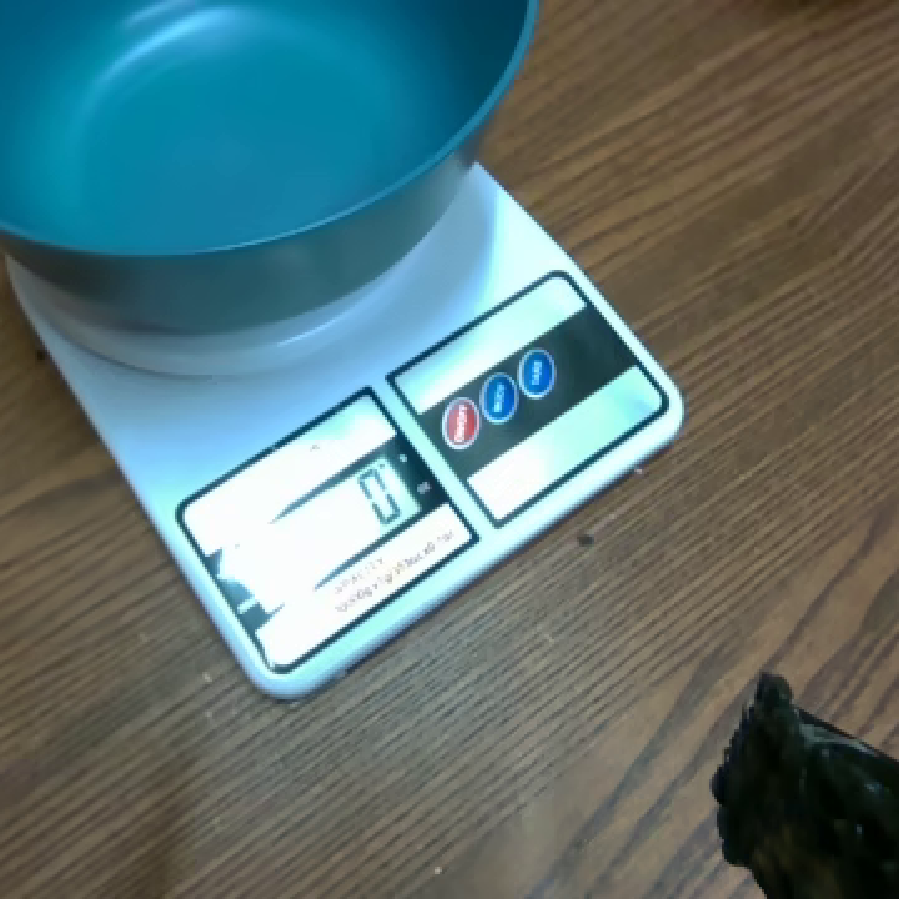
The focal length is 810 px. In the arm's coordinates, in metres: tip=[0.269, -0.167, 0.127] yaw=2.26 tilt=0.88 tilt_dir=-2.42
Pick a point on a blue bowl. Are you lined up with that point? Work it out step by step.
Blue bowl: pixel (208, 151)
Spot straight below the gripper: (370, 783)
Gap right in the picture ≈ -0.052 m
Gap up in the picture ≈ 0.187 m
Picture right, in the arm's axes = (cos(yaw), sin(yaw)) = (cos(2.26), sin(2.26)) = (-0.636, 0.772)
Picture up, in the arm's axes = (-sin(yaw), cos(yaw)) = (-0.772, -0.636)
Move = gap right × picture right + gap up × picture up = -0.052 × (-0.636, 0.772) + 0.187 × (-0.772, -0.636) = (-0.111, -0.159) m
Target = tip + move = (0.269, -0.167) + (-0.111, -0.159) = (0.158, -0.326) m
Length of the move = √((-0.111)² + (-0.159)²) = 0.194 m
Lined up (within 0.02 m)? 0.194 ≥ 0.02, so no
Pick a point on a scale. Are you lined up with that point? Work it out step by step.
Scale: pixel (363, 440)
Spot straight below the gripper: (370, 783)
Gap right in the picture ≈ -0.003 m
Gap up in the picture ≈ 0.093 m
Picture right, in the arm's axes = (cos(yaw), sin(yaw)) = (cos(2.26), sin(2.26)) = (-0.636, 0.772)
Picture up, in the arm's axes = (-sin(yaw), cos(yaw)) = (-0.772, -0.636)
Move = gap right × picture right + gap up × picture up = -0.003 × (-0.636, 0.772) + 0.093 × (-0.772, -0.636) = (-0.070, -0.061) m
Target = tip + move = (0.269, -0.167) + (-0.070, -0.061) = (0.199, -0.228) m
Length of the move = √((-0.070)² + (-0.061)²) = 0.093 m
Lined up (within 0.02 m)? 0.093 ≥ 0.02, so no
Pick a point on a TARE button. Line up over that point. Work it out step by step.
TARE button: pixel (535, 363)
Spot straight below the gripper: (370, 783)
Gap right in the picture ≈ 0.050 m
Gap up in the picture ≈ 0.118 m
Picture right, in the arm's axes = (cos(yaw), sin(yaw)) = (cos(2.26), sin(2.26)) = (-0.636, 0.772)
Picture up, in the arm's axes = (-sin(yaw), cos(yaw)) = (-0.772, -0.636)
Move = gap right × picture right + gap up × picture up = 0.050 × (-0.636, 0.772) + 0.118 × (-0.772, -0.636) = (-0.123, -0.036) m
Target = tip + move = (0.269, -0.167) + (-0.123, -0.036) = (0.146, -0.203) m
Length of the move = √((-0.123)² + (-0.036)²) = 0.128 m
Already lined up (within 0.02 m)? 0.128 ≥ 0.02, so no
